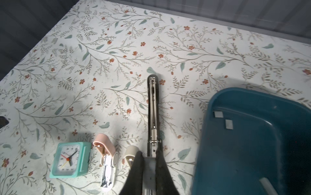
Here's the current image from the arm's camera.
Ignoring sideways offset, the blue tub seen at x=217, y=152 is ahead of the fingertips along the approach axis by 8 cm.
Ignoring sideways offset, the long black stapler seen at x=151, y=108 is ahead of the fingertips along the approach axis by 14 cm.
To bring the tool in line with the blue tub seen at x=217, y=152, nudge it right.
